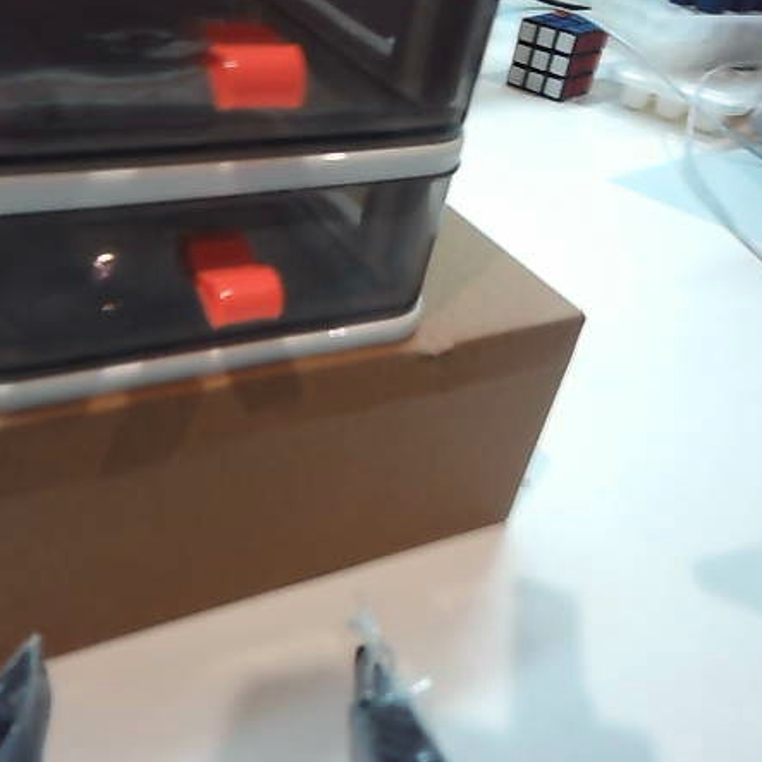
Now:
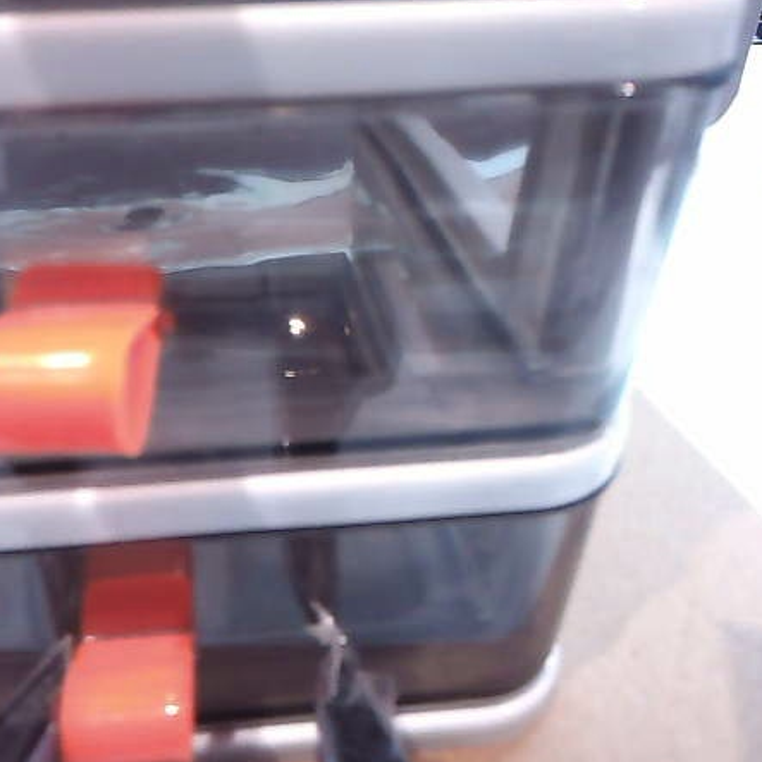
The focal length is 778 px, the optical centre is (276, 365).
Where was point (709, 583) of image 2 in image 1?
[489, 278]
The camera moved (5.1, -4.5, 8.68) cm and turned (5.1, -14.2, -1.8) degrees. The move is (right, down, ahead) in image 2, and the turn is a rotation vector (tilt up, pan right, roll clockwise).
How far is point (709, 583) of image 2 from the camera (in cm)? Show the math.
Match in image 1: (489, 278)
Lens distortion: small
Corrected for the turn = (489, 278) rotated by (-5.1, 14.2, 1.8) degrees = (716, 353)
Parallax in y = 353 - 583 = -230 px
Pixels from centre = 353 - 365 = -12 px
Depth = (focal length * move down - pixels from centre * move ahead) / parallax = (778 * (-4.5) - (-12) * 8.68) / (-230) = (-3501 - (-104.16)) / (-230) = -3396.84 / (-230) = 14.8 cm
